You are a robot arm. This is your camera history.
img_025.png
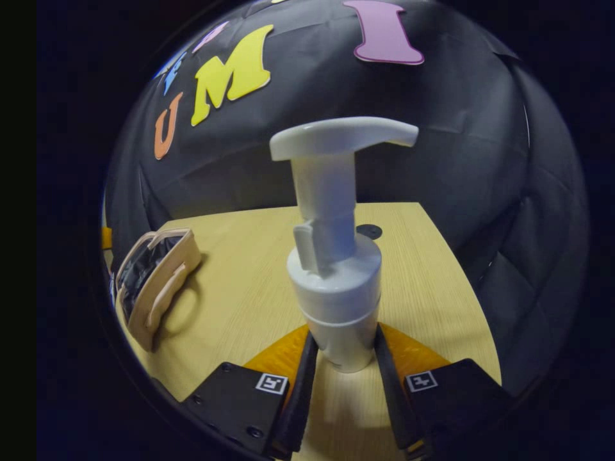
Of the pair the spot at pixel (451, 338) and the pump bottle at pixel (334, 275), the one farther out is the spot at pixel (451, 338).
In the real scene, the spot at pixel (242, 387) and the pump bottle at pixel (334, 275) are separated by 7.1 cm, point to point.
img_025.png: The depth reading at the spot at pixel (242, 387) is 6.3 cm.
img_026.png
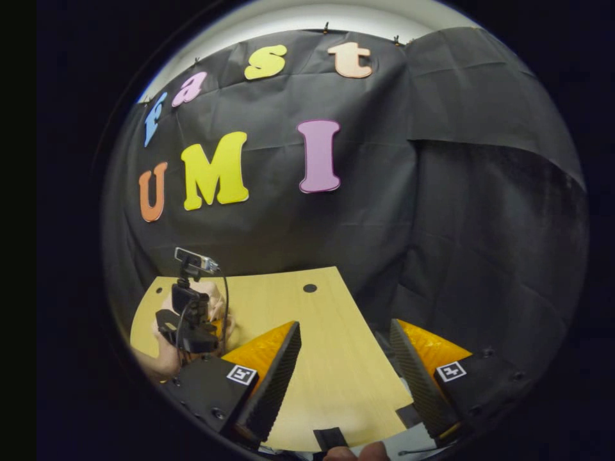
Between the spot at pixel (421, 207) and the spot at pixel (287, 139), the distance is 64.5 cm.
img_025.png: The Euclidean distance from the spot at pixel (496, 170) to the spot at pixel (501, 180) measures 4.1 cm.
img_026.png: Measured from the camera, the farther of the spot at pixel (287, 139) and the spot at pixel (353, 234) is the spot at pixel (353, 234).
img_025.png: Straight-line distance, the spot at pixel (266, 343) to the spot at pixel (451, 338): 21.5 cm.
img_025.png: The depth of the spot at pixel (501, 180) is 41.6 cm.
